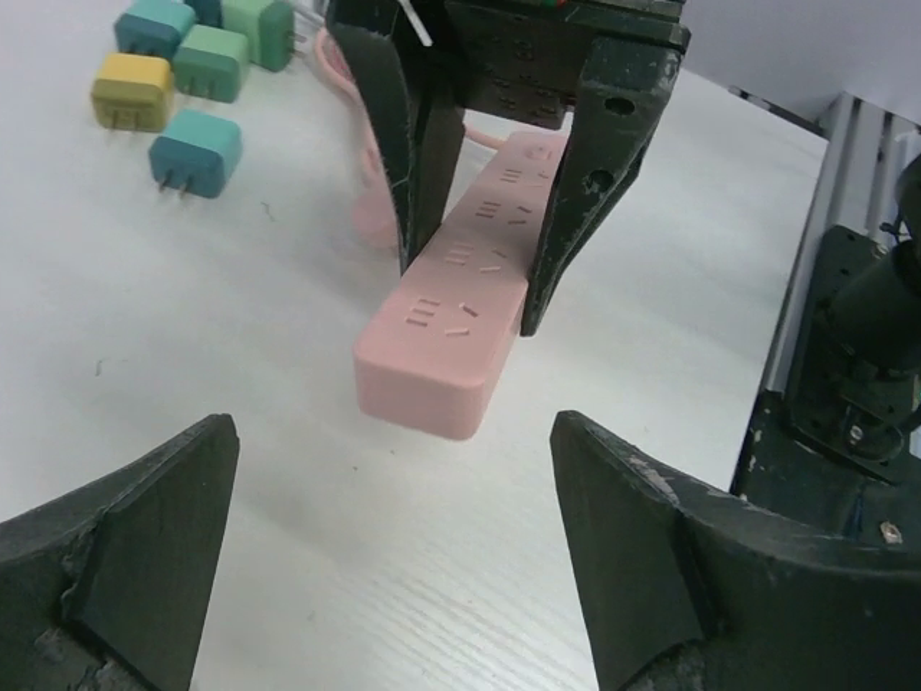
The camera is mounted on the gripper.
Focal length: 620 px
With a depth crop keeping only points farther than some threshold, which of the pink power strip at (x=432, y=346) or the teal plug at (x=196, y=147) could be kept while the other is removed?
the teal plug
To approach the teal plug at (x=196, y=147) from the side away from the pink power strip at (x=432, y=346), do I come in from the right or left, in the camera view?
left
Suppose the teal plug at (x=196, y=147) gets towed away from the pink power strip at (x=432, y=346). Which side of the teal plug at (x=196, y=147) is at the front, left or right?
left
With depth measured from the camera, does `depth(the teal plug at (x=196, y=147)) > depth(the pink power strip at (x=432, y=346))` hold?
yes
